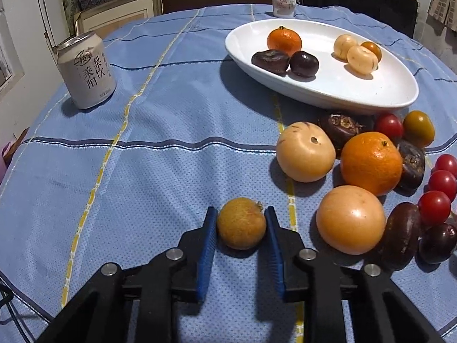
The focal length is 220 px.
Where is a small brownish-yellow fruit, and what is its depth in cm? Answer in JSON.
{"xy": [241, 227], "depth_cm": 10.5}
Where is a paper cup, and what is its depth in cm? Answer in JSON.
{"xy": [283, 0], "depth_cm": 41.8}
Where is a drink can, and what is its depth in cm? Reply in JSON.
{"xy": [85, 70], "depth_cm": 18.3}
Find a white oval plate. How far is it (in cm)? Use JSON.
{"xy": [394, 90], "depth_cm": 21.5}
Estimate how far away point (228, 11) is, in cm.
50.0
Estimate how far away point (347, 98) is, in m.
0.154
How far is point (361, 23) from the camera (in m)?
0.498
